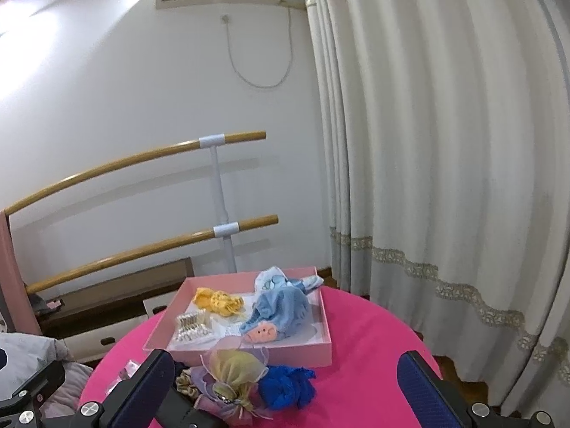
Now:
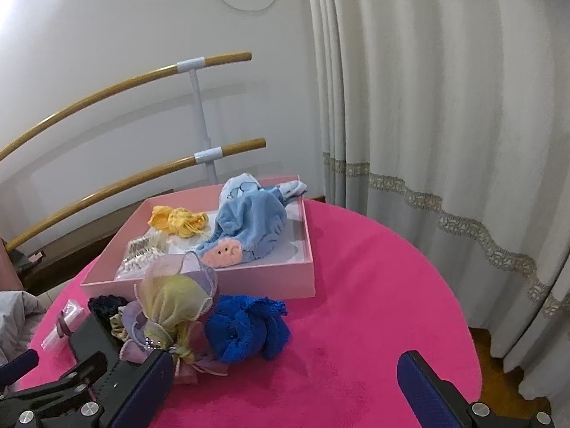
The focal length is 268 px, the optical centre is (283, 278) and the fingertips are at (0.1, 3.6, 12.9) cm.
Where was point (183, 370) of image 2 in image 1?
[245, 415]
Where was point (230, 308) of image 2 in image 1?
[276, 374]
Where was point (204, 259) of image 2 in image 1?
[246, 336]
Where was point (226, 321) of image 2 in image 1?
[274, 382]
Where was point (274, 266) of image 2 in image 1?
[303, 345]
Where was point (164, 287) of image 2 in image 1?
[230, 359]
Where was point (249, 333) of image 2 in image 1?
[292, 390]
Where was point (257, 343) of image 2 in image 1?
[296, 397]
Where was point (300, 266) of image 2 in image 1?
[321, 345]
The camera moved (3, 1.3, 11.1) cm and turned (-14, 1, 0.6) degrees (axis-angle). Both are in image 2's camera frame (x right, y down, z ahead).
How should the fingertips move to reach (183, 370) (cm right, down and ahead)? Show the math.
In image 1: (245, 415)
Lens distortion: noticeable, but triangulation still works here
With the camera's turn undone = (245, 415) rotated by (14, -1, -0.6) degrees = (245, 341)
Parallax in x = 245 - 183 = 62 px
Pixels from centre = 245 - 283 = -38 px
Depth = (focal length * move right - pixels from centre * move ahead) / parallax = (268 * 3 - (-38) * 11.1) / 62 = (804 - (-421.8)) / 62 = 1225.8 / 62 = 19.8 cm
Right of the camera: about -8.2 cm
Down from the camera: about 7.5 cm
Offset = (right, down, depth) - fingertips = (-8.2, 7.5, 19.8) - (0.1, 3.6, 12.9) = (-8.3, 3.9, 6.9) cm
Would the fingertips close on that exact spot? no
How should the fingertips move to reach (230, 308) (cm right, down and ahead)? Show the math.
In image 1: (276, 374)
Lens distortion: small
With the camera's turn undone = (276, 374) rotated by (14, -1, -0.6) degrees = (272, 305)
Parallax in x = 272 - 230 = 42 px
Pixels from centre = 272 - 283 = -11 px
Depth = (focal length * move right - pixels from centre * move ahead) / parallax = (268 * 3 - (-11) * 11.1) / 42 = (804 - (-122.1)) / 42 = 926.1 / 42 = 22.1 cm
Right of the camera: about -4.5 cm
Down from the camera: about 2.5 cm
Offset = (right, down, depth) - fingertips = (-4.5, 2.5, 22.1) - (0.1, 3.6, 12.9) = (-4.6, -1.1, 9.2) cm
Would the fingertips close on that exact spot? no
